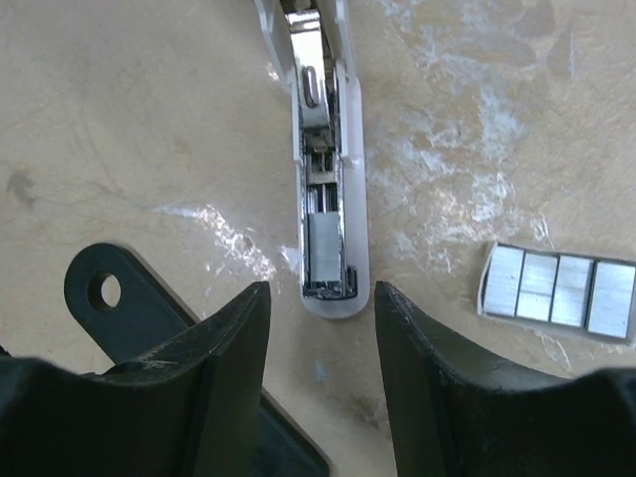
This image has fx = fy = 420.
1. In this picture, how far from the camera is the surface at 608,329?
Around 0.147m.
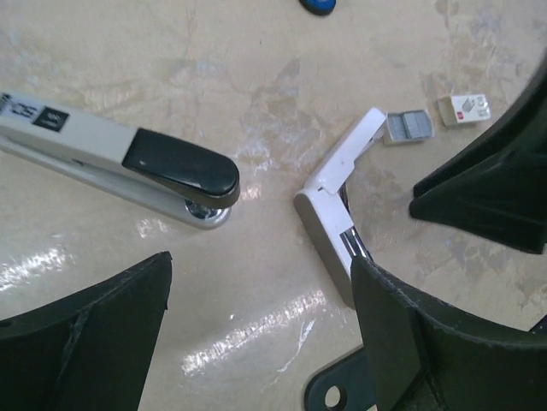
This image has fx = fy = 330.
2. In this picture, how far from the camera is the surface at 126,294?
Around 0.102m.
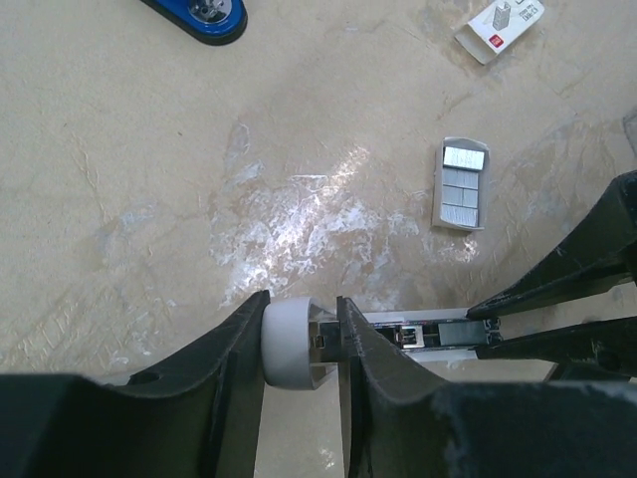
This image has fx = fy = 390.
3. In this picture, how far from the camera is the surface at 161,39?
Around 0.257m.
